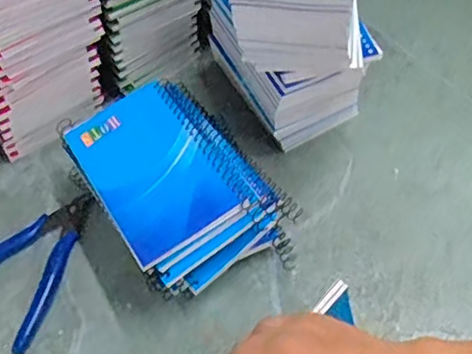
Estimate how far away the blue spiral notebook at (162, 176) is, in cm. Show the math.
Endpoints: (110, 104), (194, 238)
True span ≈ 11.2 cm
Span in the image = √((194 - 110)² + (238 - 104)²) = 158 px
Focal length ≈ 580 px
Depth = focal length × true span / span in the image = 580 × 11.2 / 158 = 41.1 cm
